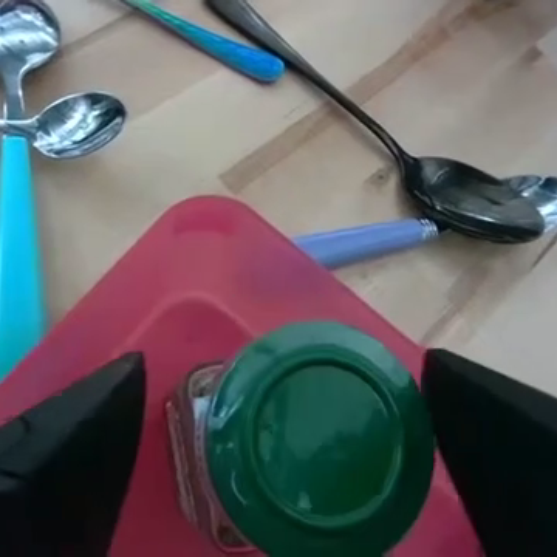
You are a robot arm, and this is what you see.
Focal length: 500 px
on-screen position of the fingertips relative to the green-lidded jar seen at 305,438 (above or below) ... above
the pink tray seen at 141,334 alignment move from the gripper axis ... 5 cm to the left, then 3 cm down
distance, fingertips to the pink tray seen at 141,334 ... 10 cm
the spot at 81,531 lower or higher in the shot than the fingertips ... lower
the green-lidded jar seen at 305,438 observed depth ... 9 cm
